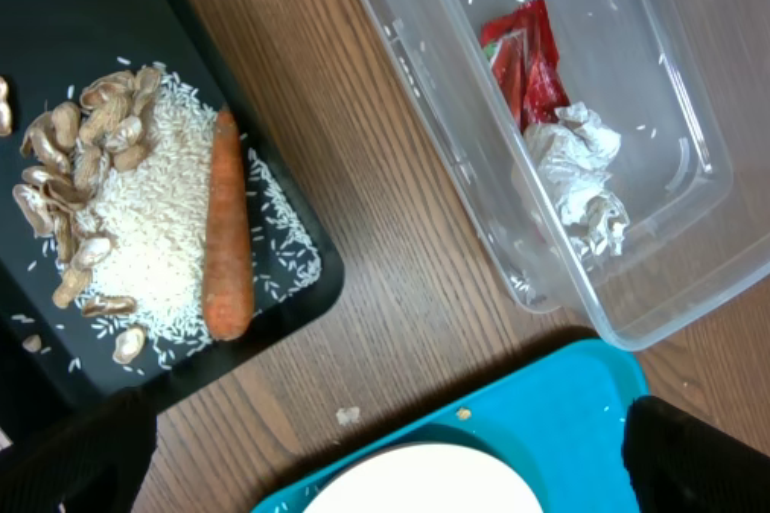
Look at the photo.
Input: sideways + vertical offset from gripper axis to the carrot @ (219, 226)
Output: left 3.7 inches and down 1.5 inches
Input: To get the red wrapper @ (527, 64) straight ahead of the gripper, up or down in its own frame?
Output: up
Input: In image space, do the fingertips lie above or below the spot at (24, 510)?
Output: above
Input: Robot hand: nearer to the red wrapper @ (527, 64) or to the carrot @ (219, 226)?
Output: carrot
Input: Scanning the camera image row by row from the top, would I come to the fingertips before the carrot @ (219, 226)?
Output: no
